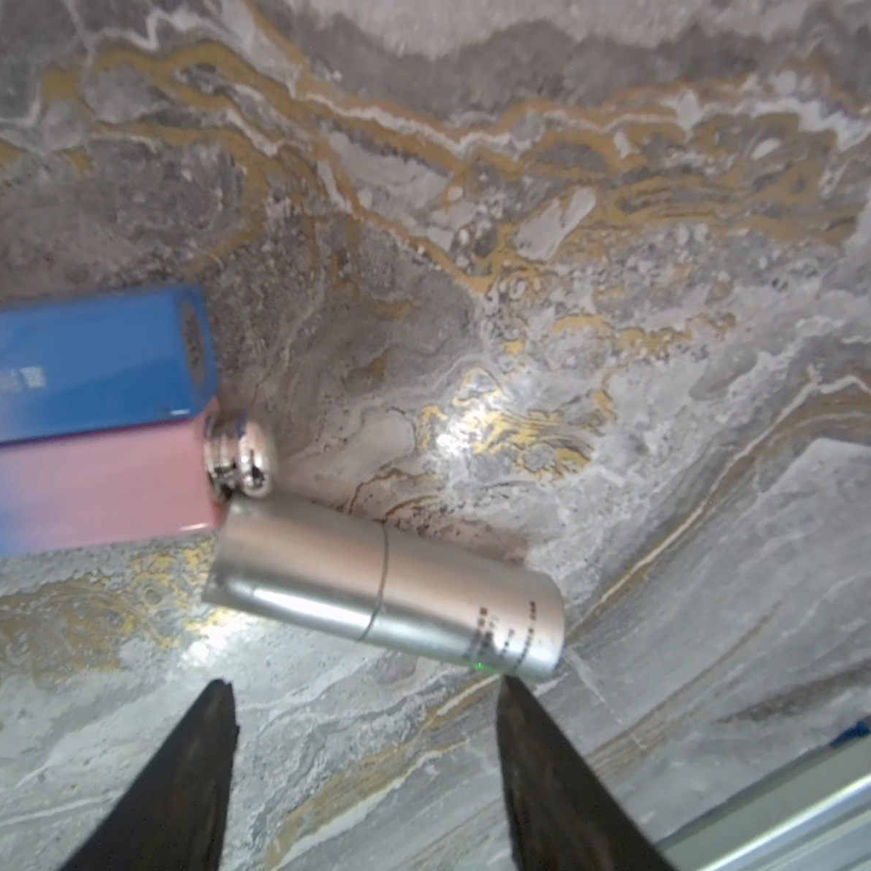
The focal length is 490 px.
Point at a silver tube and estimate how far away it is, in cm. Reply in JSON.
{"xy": [312, 567], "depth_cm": 9.3}
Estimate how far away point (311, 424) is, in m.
0.104
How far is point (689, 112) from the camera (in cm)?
9.0
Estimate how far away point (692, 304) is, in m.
0.102
